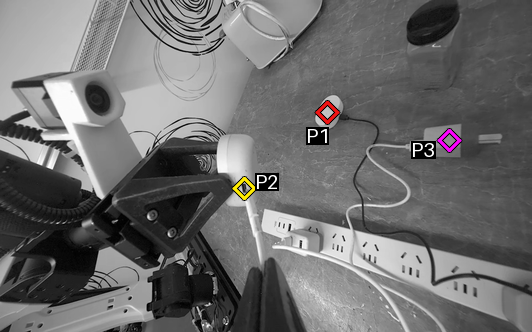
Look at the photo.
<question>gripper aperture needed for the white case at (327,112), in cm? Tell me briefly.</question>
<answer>Somewhere near 4.5 cm.</answer>
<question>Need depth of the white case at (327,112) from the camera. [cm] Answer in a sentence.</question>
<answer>I'd say 36.9 cm.</answer>
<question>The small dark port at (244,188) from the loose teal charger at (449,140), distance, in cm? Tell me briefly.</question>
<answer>approx 23.4 cm</answer>
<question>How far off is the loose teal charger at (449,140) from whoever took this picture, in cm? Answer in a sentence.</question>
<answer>That's 20.8 cm.</answer>
